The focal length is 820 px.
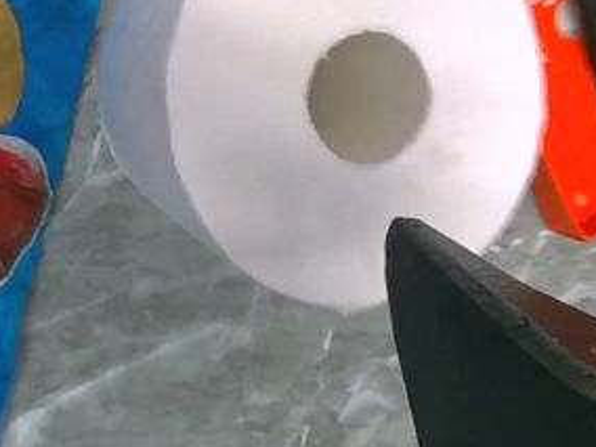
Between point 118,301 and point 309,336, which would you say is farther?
point 309,336

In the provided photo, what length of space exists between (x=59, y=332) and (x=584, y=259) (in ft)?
0.764

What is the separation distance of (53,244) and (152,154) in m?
0.089

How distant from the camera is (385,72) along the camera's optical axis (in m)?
0.219

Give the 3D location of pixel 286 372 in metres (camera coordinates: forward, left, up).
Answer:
(0.337, 0.005, -0.059)

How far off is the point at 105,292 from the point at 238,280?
5.2cm

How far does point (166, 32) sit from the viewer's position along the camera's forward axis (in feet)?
0.637

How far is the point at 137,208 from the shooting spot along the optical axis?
29.8 cm

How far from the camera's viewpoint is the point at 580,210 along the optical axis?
362 mm

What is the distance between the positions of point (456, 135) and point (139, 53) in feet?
0.288

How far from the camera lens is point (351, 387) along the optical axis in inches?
13.82

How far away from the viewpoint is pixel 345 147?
216 mm

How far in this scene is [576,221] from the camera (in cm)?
35.1

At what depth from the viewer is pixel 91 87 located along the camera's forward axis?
0.926 feet

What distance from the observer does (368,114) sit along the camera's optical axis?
0.727ft

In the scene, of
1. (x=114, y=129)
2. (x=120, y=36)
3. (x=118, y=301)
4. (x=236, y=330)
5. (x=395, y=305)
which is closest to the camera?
(x=395, y=305)

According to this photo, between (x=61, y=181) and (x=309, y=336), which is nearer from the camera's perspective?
(x=61, y=181)

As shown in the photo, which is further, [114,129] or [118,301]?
[118,301]

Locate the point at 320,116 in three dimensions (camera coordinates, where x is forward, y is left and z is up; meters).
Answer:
(0.214, -0.005, 0.028)

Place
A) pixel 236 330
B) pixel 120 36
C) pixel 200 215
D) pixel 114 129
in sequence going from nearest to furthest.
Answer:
pixel 200 215, pixel 120 36, pixel 114 129, pixel 236 330

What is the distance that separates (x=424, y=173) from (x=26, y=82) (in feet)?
0.405

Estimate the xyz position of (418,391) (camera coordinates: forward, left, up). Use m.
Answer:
(0.134, -0.018, -0.026)

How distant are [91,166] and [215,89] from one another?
0.353ft
